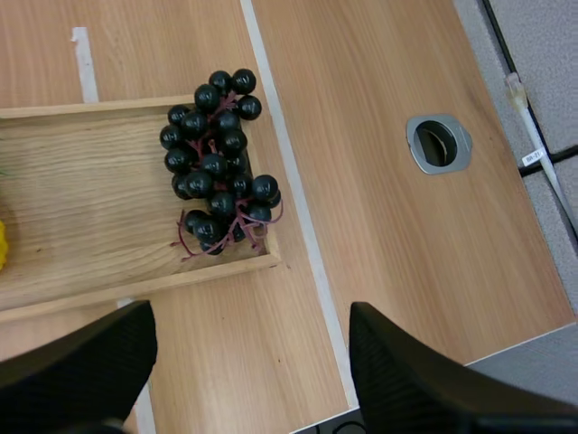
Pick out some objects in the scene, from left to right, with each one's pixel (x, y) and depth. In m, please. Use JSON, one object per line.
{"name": "yellow object", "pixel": [4, 245], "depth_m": 0.237}
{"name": "wooden tray", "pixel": [89, 209], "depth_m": 0.280}
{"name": "black grape bunch", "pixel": [205, 142], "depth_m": 0.292}

